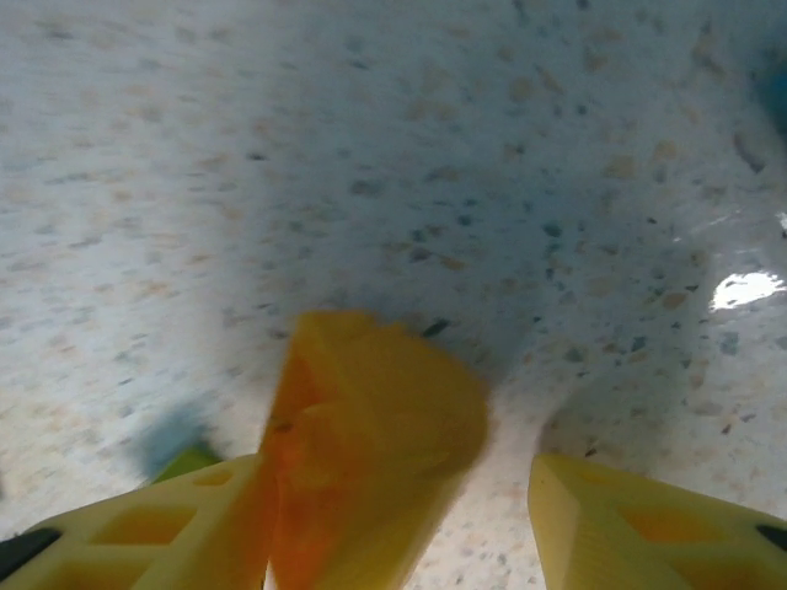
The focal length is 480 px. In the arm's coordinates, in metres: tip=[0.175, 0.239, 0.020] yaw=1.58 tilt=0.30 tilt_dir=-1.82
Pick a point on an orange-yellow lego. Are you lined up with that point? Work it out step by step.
Orange-yellow lego: at (369, 444)
Where the gripper would land: (402, 478)
Error right in the picture ≈ 0.000 m
Error up in the picture ≈ 0.020 m
Picture right, in the arm's axes = (cos(yaw), sin(yaw)) = (cos(1.58), sin(1.58)) = (-0.009, 1.000)
Picture up, in the arm's axes = (-sin(yaw), cos(yaw)) = (-1.000, -0.009)
Move = error right · picture right + error up · picture up = 0.000 · (-0.009, 1.000) + 0.020 · (-1.000, -0.009) = (-0.020, 0.000) m
Goal = tip + move = (0.175, 0.239) + (-0.020, 0.000) = (0.155, 0.239) m
Length of the move = √((-0.020)² + 0.000²) = 0.02000 m
Lined up (within 0.02 m)? 0.02000 ≥ 0.02, so no
